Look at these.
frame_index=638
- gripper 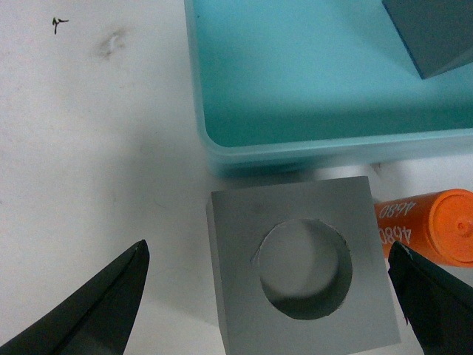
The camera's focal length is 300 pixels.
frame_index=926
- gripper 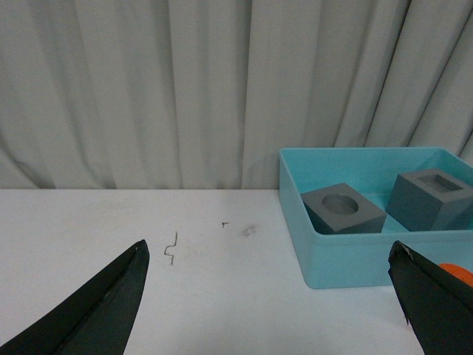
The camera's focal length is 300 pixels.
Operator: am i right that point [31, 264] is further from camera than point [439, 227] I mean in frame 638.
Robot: Yes.
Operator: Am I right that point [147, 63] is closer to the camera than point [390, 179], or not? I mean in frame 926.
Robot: Yes.
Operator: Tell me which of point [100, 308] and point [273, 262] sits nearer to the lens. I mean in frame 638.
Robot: Point [100, 308].
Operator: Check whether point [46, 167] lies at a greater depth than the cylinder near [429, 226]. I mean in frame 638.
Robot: Yes.
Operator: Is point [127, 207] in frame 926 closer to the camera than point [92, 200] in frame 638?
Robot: No.
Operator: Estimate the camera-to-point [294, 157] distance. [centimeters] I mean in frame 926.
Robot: 54.1 centimeters.
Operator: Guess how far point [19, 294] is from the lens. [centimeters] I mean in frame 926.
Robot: 39.0 centimeters.
